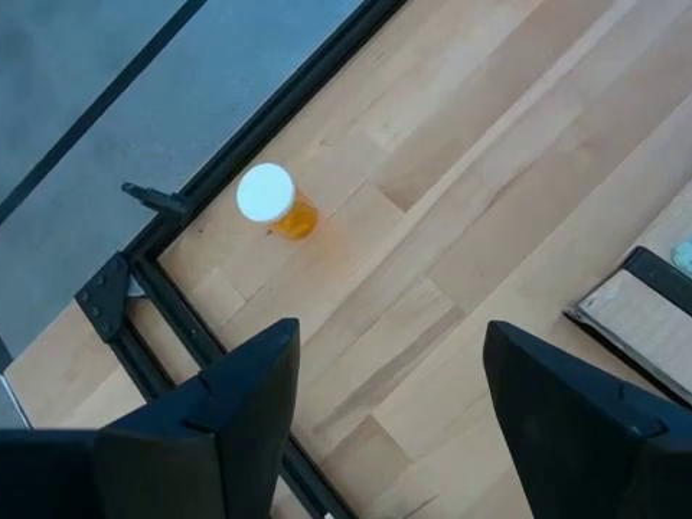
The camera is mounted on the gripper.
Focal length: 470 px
- Would a 78 millimeters slot accommodate the orange bottle near <276, 206> widthwise?
- yes
- how far away is the orange bottle near <276, 206> from the camera in this shot
A rough figure will do.
- The camera depth at the orange bottle near <276, 206> is 345 millimeters.
